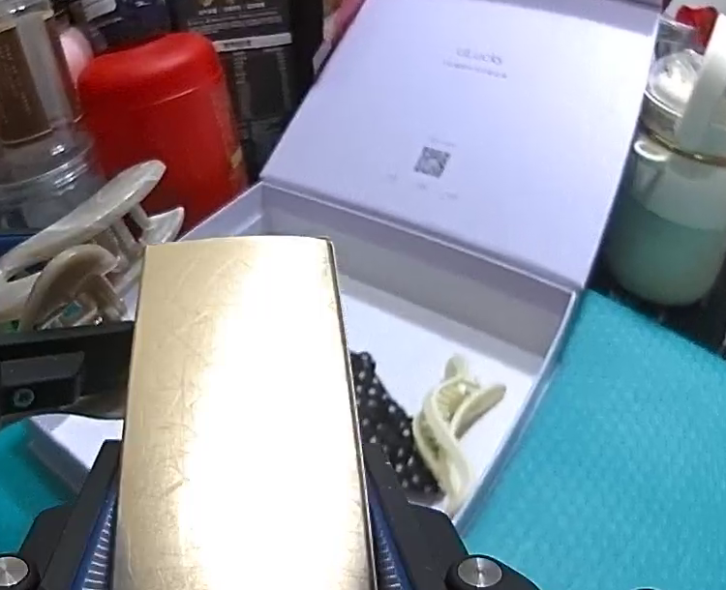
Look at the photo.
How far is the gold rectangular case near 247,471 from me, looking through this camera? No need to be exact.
It's 10 centimetres away.
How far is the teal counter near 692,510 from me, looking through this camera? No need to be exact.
It's 26 centimetres away.
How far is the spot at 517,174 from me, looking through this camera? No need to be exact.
It's 34 centimetres away.
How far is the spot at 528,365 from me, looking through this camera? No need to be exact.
It's 34 centimetres away.
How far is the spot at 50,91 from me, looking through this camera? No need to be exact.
It's 31 centimetres away.
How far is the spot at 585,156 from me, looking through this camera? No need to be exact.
It's 33 centimetres away.
